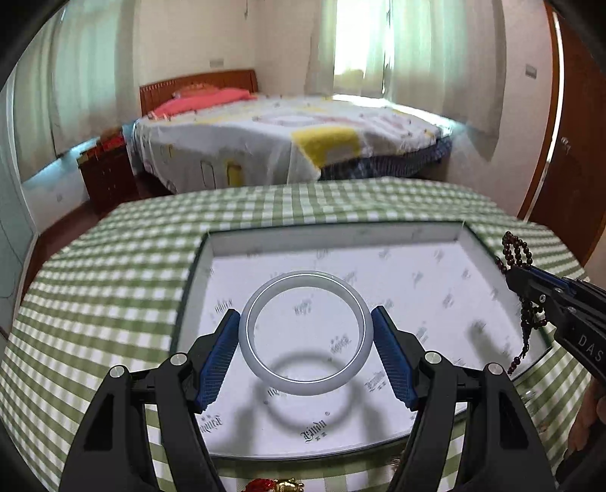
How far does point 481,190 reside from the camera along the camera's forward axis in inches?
50.55

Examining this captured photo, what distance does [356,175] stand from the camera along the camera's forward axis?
59.8 centimetres

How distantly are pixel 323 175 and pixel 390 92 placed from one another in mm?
1423

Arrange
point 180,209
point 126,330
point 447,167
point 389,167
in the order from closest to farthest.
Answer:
1. point 126,330
2. point 180,209
3. point 389,167
4. point 447,167

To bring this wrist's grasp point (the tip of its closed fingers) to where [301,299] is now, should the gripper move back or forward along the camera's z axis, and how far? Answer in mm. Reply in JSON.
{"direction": "forward", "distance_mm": 80}

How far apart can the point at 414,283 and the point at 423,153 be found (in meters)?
1.069

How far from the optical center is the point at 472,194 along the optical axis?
461 mm

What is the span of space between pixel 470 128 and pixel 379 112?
0.744 m

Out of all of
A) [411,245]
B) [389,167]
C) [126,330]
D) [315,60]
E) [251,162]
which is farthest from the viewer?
[315,60]

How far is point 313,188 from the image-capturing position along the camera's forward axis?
41.4cm

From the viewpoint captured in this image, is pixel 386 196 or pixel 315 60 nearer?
pixel 386 196

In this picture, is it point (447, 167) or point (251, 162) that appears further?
point (447, 167)

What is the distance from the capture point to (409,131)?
0.925 metres

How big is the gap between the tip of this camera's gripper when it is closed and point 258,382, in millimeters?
72

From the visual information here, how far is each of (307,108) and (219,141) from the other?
0.501 meters

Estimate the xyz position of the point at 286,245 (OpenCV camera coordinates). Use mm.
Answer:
(-22, -9, 255)

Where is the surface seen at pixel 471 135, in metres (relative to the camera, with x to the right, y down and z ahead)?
(1.139, -0.813, 1.143)

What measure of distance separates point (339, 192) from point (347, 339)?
0.291 meters

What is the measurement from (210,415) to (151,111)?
238.8 cm

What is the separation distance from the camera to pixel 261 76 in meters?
2.066

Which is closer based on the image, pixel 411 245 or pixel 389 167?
pixel 411 245

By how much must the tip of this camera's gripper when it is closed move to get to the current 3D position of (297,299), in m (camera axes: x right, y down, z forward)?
(-0.008, 0.008, 0.080)

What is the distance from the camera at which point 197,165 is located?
744mm

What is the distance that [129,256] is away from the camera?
0.820 ft

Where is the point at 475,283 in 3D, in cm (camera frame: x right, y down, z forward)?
(20.3, 3.6, 22.2)

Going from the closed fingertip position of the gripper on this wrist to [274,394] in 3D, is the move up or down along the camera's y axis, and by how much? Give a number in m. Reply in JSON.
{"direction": "down", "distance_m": 0.066}

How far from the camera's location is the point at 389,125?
85.2cm
